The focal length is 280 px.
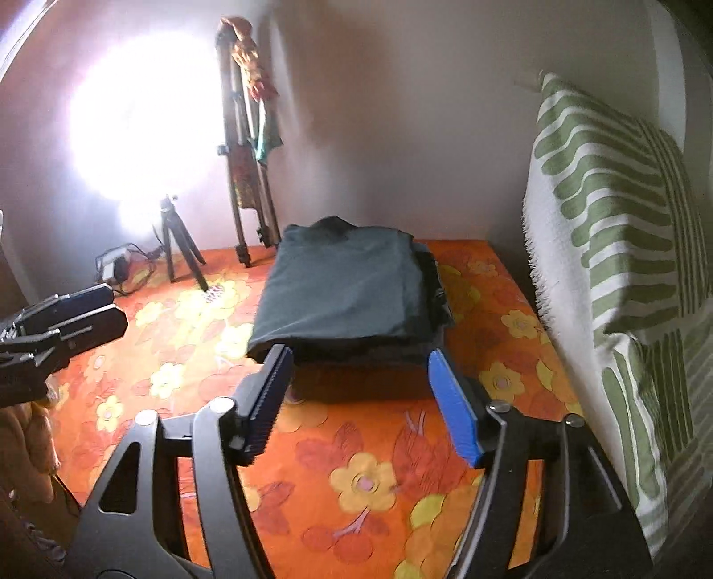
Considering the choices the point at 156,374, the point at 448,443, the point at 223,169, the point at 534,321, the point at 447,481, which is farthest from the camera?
the point at 223,169

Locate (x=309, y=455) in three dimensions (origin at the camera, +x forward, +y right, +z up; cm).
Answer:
(24.6, -5.2, -18.1)

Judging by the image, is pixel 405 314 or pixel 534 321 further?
pixel 534 321

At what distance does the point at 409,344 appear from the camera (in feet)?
0.961

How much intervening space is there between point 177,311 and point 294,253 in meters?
0.259

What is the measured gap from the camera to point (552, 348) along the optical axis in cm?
31.9

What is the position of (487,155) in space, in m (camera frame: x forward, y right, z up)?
(0.458, 0.255, 0.253)

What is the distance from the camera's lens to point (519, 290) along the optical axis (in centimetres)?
44.6

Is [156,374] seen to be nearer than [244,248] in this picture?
Yes

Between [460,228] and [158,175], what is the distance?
685 millimetres

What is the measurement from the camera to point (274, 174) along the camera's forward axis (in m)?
0.522

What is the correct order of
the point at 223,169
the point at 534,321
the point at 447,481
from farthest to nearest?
1. the point at 223,169
2. the point at 534,321
3. the point at 447,481

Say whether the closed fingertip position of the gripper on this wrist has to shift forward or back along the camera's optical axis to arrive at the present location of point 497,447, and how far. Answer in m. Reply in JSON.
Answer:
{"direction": "back", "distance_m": 0.071}

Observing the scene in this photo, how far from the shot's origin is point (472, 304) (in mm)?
425

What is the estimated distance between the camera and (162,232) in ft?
1.395

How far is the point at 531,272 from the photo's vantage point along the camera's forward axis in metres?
0.421

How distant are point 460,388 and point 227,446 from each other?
76 mm

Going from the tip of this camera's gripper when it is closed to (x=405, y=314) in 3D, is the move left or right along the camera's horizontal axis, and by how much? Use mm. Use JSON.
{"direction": "right", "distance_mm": 49}

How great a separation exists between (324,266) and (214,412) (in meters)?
0.329

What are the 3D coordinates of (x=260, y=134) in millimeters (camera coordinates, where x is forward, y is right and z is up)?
(386, -162, 247)

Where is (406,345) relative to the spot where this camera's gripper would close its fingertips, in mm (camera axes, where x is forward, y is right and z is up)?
(165, 52, -32)

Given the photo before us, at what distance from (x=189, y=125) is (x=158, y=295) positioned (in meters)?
0.356

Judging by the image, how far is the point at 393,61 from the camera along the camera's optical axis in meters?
0.369

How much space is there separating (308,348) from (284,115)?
0.437m

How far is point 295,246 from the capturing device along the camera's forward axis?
43.8cm

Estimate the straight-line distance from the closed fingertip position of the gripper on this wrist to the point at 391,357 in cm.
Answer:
18.6

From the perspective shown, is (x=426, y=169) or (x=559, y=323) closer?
(x=559, y=323)
